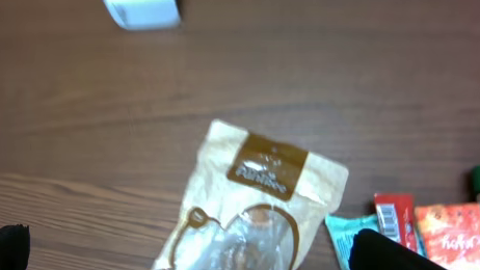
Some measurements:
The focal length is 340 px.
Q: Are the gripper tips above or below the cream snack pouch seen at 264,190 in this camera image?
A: below
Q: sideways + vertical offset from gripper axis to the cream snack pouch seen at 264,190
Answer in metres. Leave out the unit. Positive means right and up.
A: +0.072, -0.132
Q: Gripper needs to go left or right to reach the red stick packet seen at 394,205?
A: right
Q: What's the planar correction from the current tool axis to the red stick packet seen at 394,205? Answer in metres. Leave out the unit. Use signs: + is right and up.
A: +0.185, -0.127
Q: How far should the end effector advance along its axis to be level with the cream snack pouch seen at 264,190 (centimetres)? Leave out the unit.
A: 20.6
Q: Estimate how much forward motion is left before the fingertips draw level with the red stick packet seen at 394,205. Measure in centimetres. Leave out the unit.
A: 17.7
